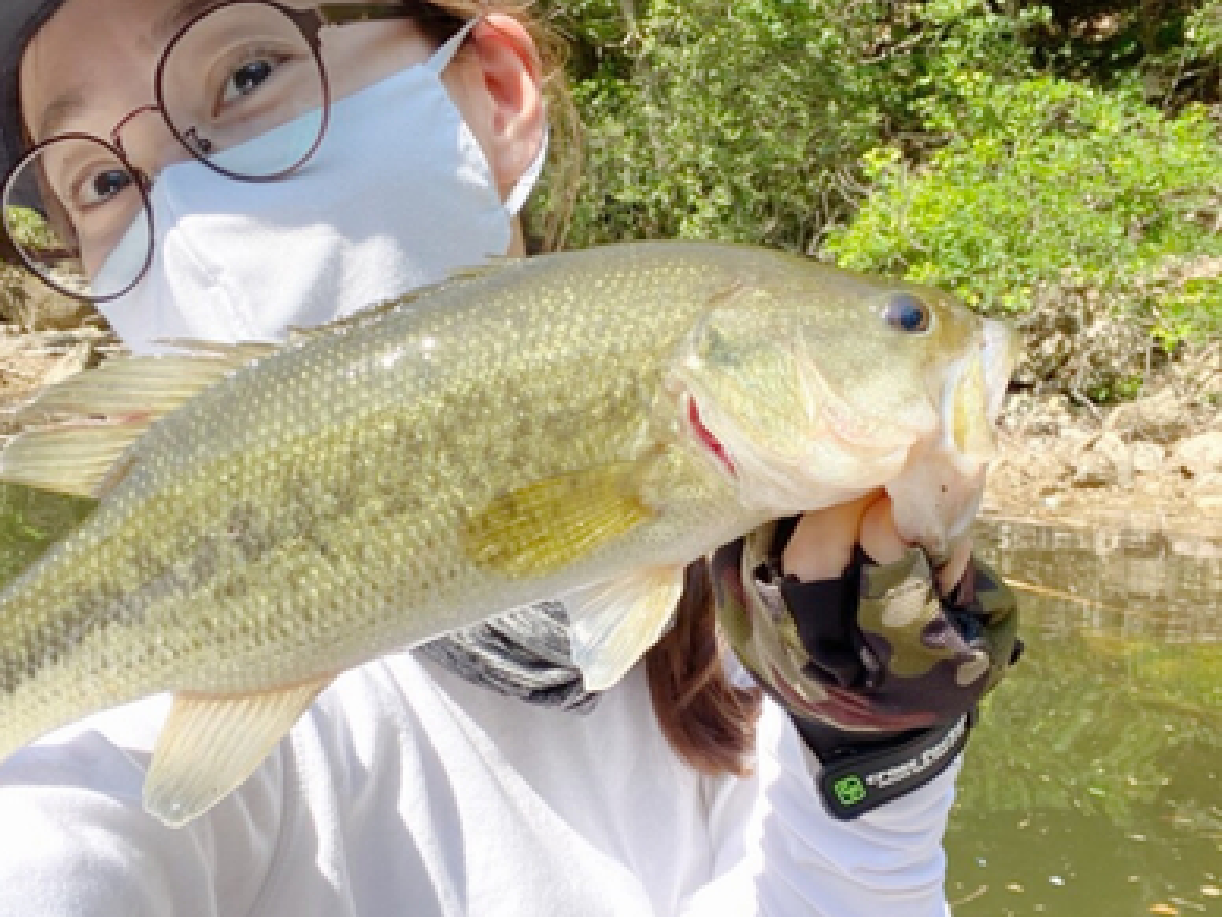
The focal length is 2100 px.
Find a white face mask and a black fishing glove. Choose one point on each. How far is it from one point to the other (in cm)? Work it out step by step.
White face mask: pixel (319, 222), depth ~ 74.0 cm
Black fishing glove: pixel (867, 660), depth ~ 60.6 cm
Difference across the image ~ 22.2 cm
Depth difference = 74.0 - 60.6 = 13.4 cm
Total distance = sqrt(difference across the image**2 + depth difference**2) = sqrt(22.2**2 + 13.4**2) = 25.9 cm
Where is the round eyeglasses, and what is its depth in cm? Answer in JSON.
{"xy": [203, 118], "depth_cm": 74.1}
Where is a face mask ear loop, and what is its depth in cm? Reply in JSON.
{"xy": [543, 140], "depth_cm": 79.2}
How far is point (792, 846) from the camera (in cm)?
66.5
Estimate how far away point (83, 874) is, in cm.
58.9
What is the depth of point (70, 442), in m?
0.673
